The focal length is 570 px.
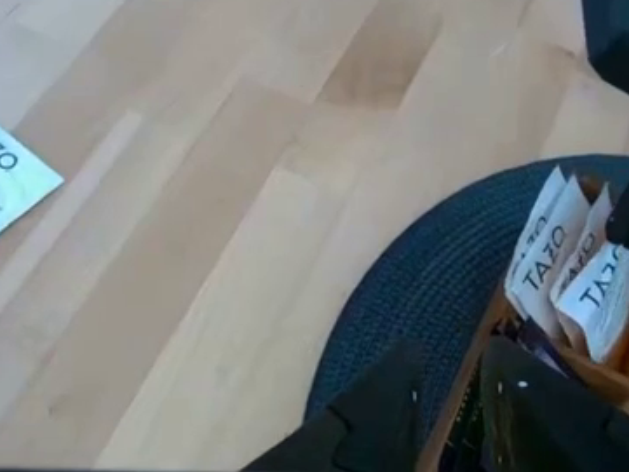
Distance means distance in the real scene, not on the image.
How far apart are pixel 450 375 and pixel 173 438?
0.139 m

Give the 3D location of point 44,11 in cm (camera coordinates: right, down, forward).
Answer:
(-16.7, -14.0, 38.0)

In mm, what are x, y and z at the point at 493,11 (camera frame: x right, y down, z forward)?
(127, -158, 391)

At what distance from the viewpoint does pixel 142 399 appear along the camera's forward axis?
11.02 inches

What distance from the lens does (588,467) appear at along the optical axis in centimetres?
5.7

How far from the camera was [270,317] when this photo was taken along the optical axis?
0.975ft

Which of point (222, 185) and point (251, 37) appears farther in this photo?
point (251, 37)

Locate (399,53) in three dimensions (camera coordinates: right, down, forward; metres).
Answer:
(0.057, -0.120, 0.373)

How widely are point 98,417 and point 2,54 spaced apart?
0.229 meters

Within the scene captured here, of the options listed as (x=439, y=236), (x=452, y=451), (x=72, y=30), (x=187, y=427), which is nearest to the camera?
(x=452, y=451)

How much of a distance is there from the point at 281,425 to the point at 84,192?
0.168 meters

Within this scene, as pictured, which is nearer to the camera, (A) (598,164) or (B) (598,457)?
(B) (598,457)

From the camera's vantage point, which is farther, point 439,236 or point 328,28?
point 328,28

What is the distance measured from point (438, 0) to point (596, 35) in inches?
10.62

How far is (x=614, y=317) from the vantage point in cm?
23.5

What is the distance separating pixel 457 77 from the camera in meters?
0.365

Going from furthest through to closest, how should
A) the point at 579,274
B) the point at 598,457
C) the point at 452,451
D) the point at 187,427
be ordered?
the point at 187,427, the point at 579,274, the point at 452,451, the point at 598,457

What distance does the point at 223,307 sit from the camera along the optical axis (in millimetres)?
300

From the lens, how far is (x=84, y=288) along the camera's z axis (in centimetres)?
30.4

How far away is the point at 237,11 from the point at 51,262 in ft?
0.647

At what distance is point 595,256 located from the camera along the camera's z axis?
0.236m

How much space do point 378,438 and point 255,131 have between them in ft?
0.974

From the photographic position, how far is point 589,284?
229mm
